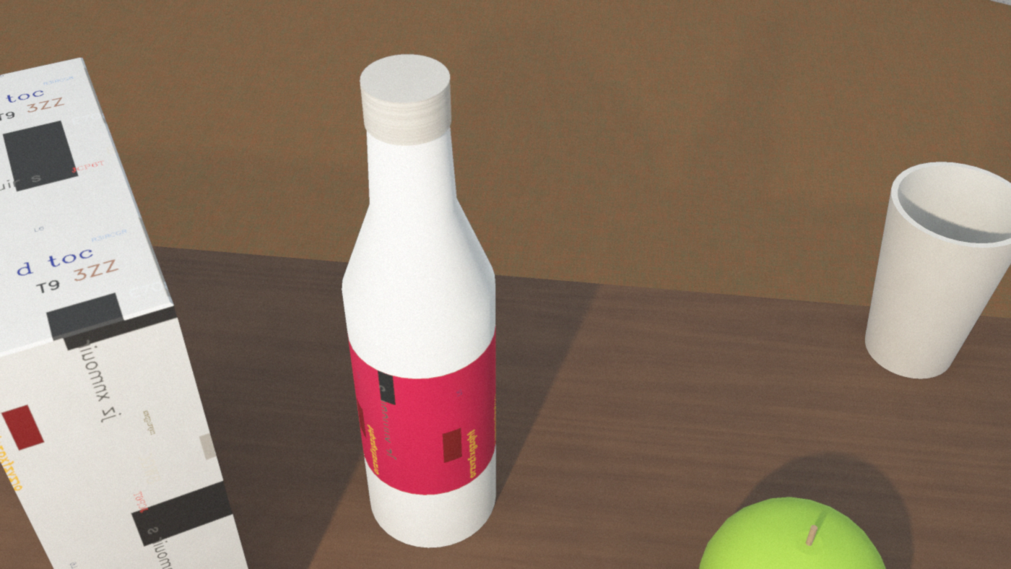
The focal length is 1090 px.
1. Judge whether the cup at pixel column 936, row 268 lies more than 35 cm away from the camera. Return a boolean.
True
2. Judge whether the bottle at pixel column 420, row 318 lies more than 20 cm away from the camera. Return a boolean.
True
3. Judge whether the spot at column 96, row 422 lies more than 20 cm away from the camera. Return a boolean.
True
4. Judge whether the spot at column 93, row 74 lies more than 100 cm away from the camera. Return a boolean.
True
5. Judge whether the spot at column 217, row 539 lies more than 30 cm away from the camera. Return a boolean.
True
6. Judge whether the spot at column 403, row 546 lies more than 110 cm away from the camera. Return a boolean.
False
7. From where the camera is, is the spot at column 743, row 328 the more distant one compared to the spot at column 93, row 1? Return a boolean.
False
8. What distance is the spot at column 55, row 33 from the camera at?
238.9 cm
